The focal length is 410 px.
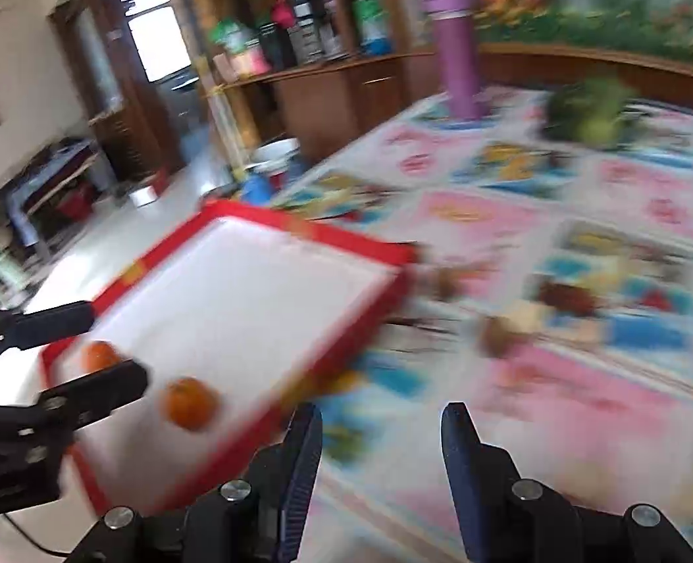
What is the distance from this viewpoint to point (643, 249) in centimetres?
26.2

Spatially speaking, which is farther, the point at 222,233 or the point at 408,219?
the point at 222,233

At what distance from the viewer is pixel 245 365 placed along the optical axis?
10.46 inches

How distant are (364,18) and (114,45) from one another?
9.039 feet

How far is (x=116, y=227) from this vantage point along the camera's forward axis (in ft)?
9.556

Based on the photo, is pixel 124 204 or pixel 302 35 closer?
pixel 302 35

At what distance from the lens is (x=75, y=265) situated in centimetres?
264.3

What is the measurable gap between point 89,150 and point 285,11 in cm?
242.4

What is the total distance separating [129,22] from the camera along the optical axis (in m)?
2.699

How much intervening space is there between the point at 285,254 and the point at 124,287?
17.6cm

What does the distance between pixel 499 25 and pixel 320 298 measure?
4.360ft

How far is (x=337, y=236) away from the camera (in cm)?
32.8

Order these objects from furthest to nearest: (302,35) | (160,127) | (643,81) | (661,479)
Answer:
(160,127) > (302,35) > (643,81) > (661,479)

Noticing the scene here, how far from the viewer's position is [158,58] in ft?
13.766

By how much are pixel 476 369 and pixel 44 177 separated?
12.444 feet

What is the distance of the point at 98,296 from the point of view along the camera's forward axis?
1.159 ft

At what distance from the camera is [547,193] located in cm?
35.5

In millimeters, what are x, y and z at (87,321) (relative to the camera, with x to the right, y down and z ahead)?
(-143, 20, 191)

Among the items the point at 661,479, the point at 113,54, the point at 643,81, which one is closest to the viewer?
the point at 661,479

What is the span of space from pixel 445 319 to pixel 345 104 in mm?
1447

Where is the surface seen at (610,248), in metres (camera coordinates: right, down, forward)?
(0.209, -0.029, 0.274)

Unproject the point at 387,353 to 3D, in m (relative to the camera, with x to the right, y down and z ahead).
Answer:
(0.026, 0.046, 0.258)

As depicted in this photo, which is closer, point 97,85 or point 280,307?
point 280,307
